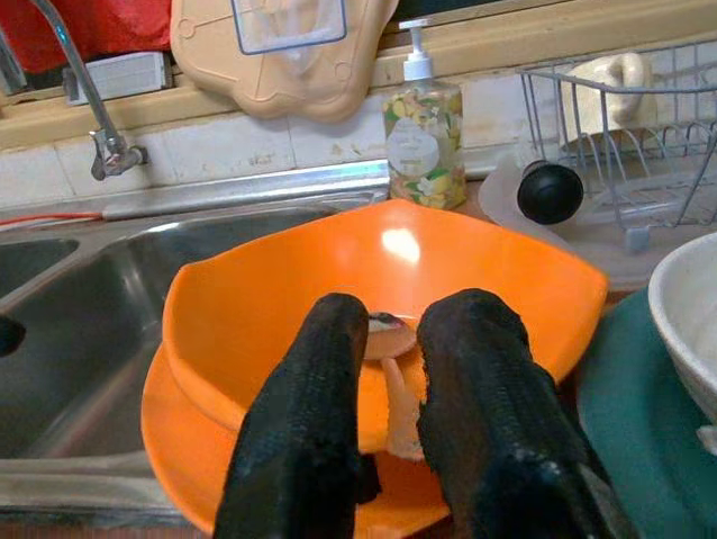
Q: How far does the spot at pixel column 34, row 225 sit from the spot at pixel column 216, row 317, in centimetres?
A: 64.4 centimetres
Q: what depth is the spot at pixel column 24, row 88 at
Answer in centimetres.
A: 73.2 centimetres
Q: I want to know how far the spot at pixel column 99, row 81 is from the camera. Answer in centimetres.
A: 65.9 centimetres
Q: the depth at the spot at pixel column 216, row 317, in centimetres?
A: 23.7 centimetres
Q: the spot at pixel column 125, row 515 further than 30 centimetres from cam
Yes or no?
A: No
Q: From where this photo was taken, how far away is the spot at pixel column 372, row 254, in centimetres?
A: 30.2 centimetres
